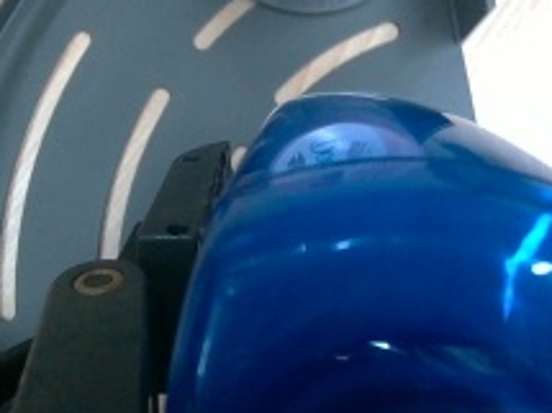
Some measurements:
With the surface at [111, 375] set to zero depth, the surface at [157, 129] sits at 159 mm.
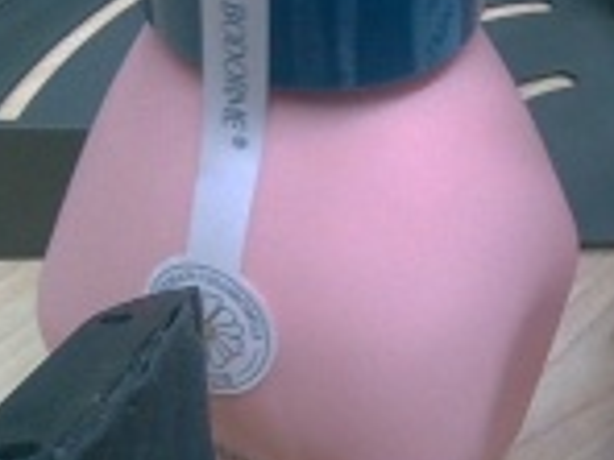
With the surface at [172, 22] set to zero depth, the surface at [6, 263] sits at 133 mm.
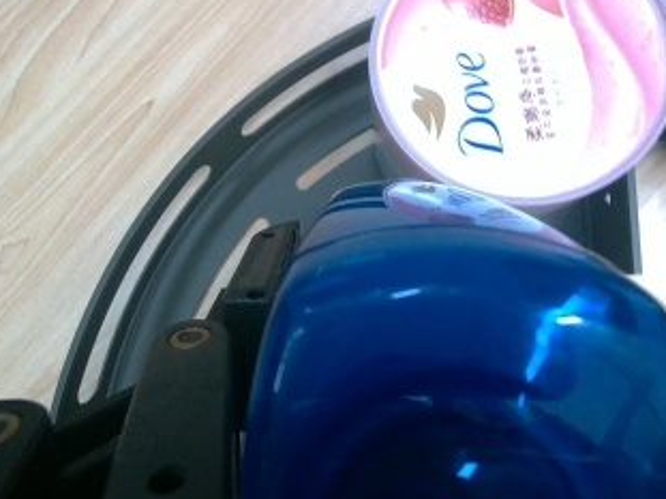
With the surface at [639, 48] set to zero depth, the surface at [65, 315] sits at 83 mm.
